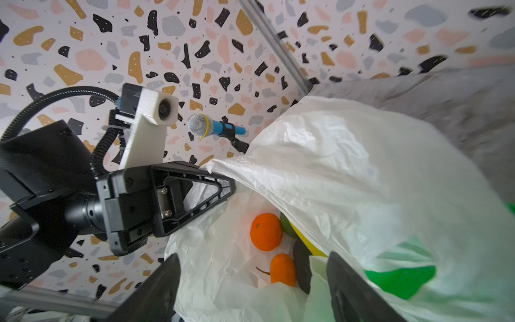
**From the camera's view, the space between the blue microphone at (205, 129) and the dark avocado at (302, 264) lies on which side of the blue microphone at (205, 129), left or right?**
right

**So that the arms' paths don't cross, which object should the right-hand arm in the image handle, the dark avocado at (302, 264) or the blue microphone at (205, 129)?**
the dark avocado

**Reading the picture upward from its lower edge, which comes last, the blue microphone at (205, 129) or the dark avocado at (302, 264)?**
the blue microphone

